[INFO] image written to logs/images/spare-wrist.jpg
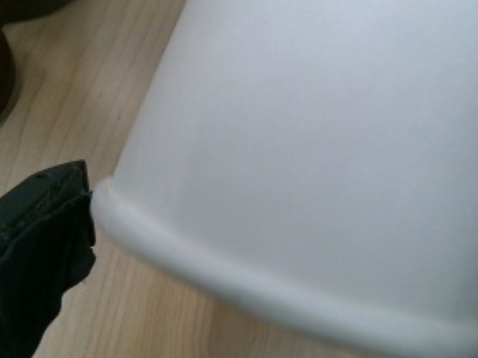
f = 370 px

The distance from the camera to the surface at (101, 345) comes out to 16.3 centimetres.
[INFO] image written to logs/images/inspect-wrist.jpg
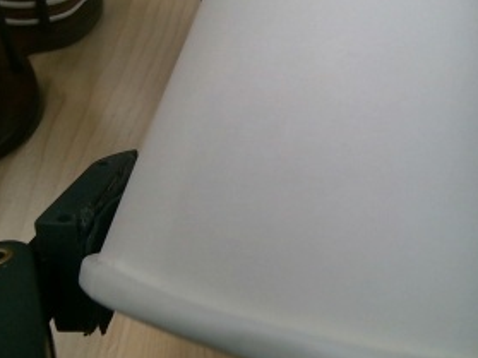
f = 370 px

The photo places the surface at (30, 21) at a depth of 23.5 centimetres.
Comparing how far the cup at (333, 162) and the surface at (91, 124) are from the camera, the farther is the surface at (91, 124).
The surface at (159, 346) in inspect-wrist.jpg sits 18.8 centimetres from the camera.
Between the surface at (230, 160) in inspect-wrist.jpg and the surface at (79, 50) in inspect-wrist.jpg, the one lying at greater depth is the surface at (79, 50) in inspect-wrist.jpg.
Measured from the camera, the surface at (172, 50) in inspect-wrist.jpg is 28.0 centimetres away.
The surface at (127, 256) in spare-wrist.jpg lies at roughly 18.1 centimetres from the camera.
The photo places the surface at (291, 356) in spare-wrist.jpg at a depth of 18.1 centimetres.
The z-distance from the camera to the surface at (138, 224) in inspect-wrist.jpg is 6.2 centimetres.
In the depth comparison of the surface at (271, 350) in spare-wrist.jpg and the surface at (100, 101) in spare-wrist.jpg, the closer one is the surface at (271, 350) in spare-wrist.jpg.
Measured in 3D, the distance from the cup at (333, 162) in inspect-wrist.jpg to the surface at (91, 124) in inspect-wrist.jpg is 21.2 centimetres.
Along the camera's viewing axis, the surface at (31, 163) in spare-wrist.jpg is 18.7 centimetres out.
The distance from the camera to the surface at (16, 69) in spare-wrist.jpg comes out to 20.4 centimetres.
